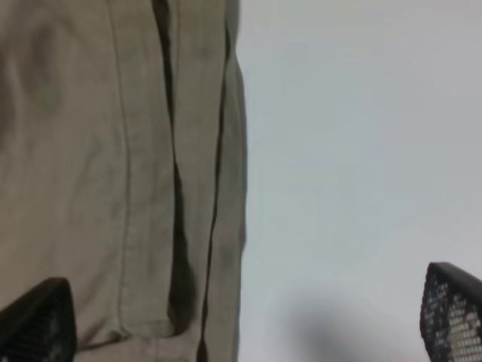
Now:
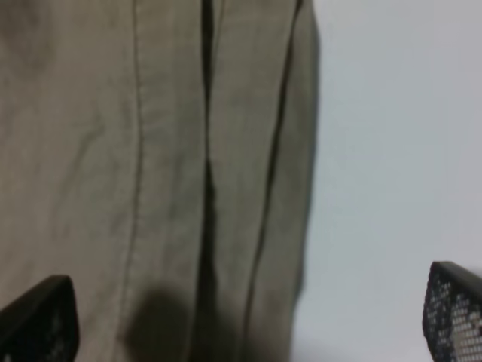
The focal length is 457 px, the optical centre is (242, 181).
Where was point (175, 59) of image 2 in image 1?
[148, 97]
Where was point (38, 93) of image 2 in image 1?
[53, 127]
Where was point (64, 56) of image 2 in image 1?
[70, 100]
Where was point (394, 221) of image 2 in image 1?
[298, 191]
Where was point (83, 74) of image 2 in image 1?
[85, 111]
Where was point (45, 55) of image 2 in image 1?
[57, 100]
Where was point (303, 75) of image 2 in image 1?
[233, 103]
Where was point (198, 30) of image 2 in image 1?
[162, 78]
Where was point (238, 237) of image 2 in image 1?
[199, 212]
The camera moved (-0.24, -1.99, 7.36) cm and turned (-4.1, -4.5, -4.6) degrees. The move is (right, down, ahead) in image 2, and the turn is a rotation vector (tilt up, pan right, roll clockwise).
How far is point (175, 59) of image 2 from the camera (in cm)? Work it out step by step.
Same point in image 1: (148, 97)
Lens distortion: small
Corrected for the turn = (148, 97) rotated by (4.1, 4.5, 4.6) degrees = (192, 58)
Parallax in x = 192 − 175 = 17 px
Pixels from centre = 192 − 242 = -50 px
Depth = (focal length × move right − pixels from centre × move ahead) ÷ parallax = (457 × (-0.24) − (-50) × 7.36) ÷ 17 = (-109.68 − (-368)) ÷ 17 = 258.32 ÷ 17 = 15.2 cm
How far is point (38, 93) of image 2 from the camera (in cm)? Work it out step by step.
Same point in image 1: (53, 127)
Lens distortion: small
Corrected for the turn = (53, 127) rotated by (4.1, 4.5, 4.6) degrees = (98, 82)
Parallax in x = 98 − 38 = 60 px
Pixels from centre = 98 − 242 = -144 px
Depth = (focal length × move right − pixels from centre × move ahead) ÷ parallax = (457 × (-0.24) − (-144) × 7.36) ÷ 60 = (-109.68 − (-1059.84)) ÷ 60 = 950.16 ÷ 60 = 15.8 cm
